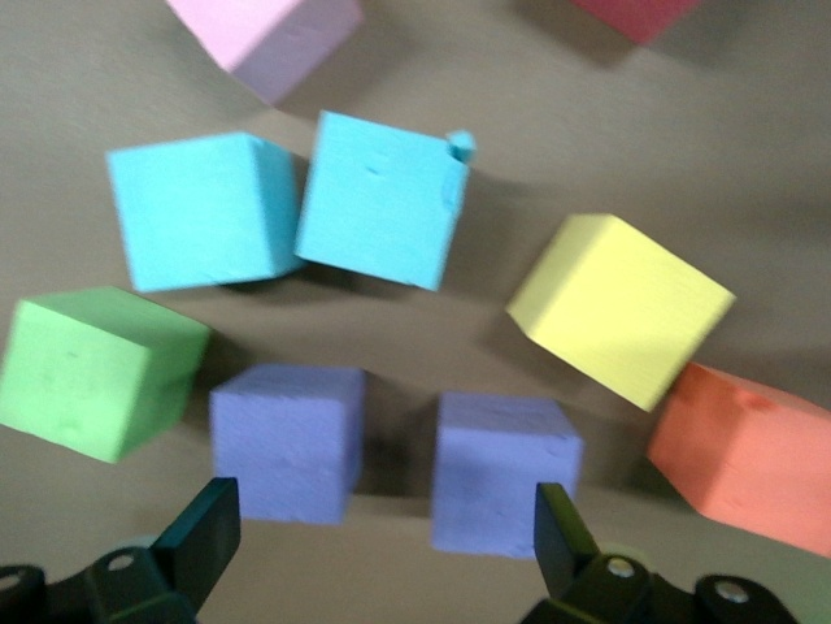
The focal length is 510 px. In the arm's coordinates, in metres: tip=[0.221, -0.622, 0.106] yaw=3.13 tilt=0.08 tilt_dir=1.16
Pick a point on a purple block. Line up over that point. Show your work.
Purple block: pixel (287, 423)
Where the gripper would land: (407, 396)
Offset right in the picture ≈ -0.049 m
Offset up in the picture ≈ 0.007 m (as if seen from straight overhead; perspective puts the point's pixel below the landing spot)
Picture right, in the arm's axes = (cos(yaw), sin(yaw)) = (cos(3.13), sin(3.13)) = (-1.000, 0.012)
Picture up, in the arm's axes = (-sin(yaw), cos(yaw)) = (-0.012, -1.000)
Move = offset right * picture right + offset up * picture up = -0.049 * (-1.000, 0.012) + 0.007 * (-0.012, -1.000) = (0.049, -0.008) m
New position = tip + move = (0.221, -0.622) + (0.049, -0.008) = (0.270, -0.630) m
Length of the move = sqrt(0.049^2 + (-0.008)^2) = 0.050 m
Lined up before the move (within 0.02 m)? 0.050 >= 0.02, so no
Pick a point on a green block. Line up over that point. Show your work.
Green block: pixel (101, 363)
Where the gripper would land: (407, 396)
Offset right in the picture ≈ -0.131 m
Offset up in the picture ≈ 0.034 m
Picture right, in the arm's axes = (cos(yaw), sin(yaw)) = (cos(3.13), sin(3.13)) = (-1.000, 0.012)
Picture up, in the arm's axes = (-sin(yaw), cos(yaw)) = (-0.012, -1.000)
Move = offset right * picture right + offset up * picture up = -0.131 * (-1.000, 0.012) + 0.034 * (-0.012, -1.000) = (0.131, -0.036) m
New position = tip + move = (0.221, -0.622) + (0.131, -0.036) = (0.352, -0.658) m
Length of the move = sqrt(0.131^2 + (-0.036)^2) = 0.136 m
Lined up before the move (within 0.02 m)? 0.136 >= 0.02, so no
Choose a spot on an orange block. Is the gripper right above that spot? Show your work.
Orange block: pixel (743, 447)
Where the gripper would land: (407, 396)
Offset right in the picture ≈ 0.149 m
Offset up in the picture ≈ -0.006 m
Picture right, in the arm's axes = (cos(yaw), sin(yaw)) = (cos(3.13), sin(3.13)) = (-1.000, 0.012)
Picture up, in the arm's axes = (-sin(yaw), cos(yaw)) = (-0.012, -1.000)
Move = offset right * picture right + offset up * picture up = 0.149 * (-1.000, 0.012) + (-0.006) * (-0.012, -1.000) = (-0.149, 0.008) m
New position = tip + move = (0.221, -0.622) + (-0.149, 0.008) = (0.072, -0.614) m
Length of the move = sqrt((-0.149)^2 + 0.008^2) = 0.149 m
Lined up (within 0.02 m)? 0.149 >= 0.02, so no
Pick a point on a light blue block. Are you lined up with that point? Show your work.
Light blue block: pixel (384, 189)
Where the gripper would land: (407, 396)
Offset right in the picture ≈ -0.002 m
Offset up in the picture ≈ 0.106 m
Picture right, in the arm's axes = (cos(yaw), sin(yaw)) = (cos(3.13), sin(3.13)) = (-1.000, 0.012)
Picture up, in the arm's axes = (-sin(yaw), cos(yaw)) = (-0.012, -1.000)
Move = offset right * picture right + offset up * picture up = -0.002 * (-1.000, 0.012) + 0.106 * (-0.012, -1.000) = (0.001, -0.106) m
New position = tip + move = (0.221, -0.622) + (0.001, -0.106) = (0.222, -0.728) m
Length of the move = sqrt(0.001^2 + (-0.106)^2) = 0.106 m
Lined up (within 0.02 m)? 0.106 >= 0.02, so no
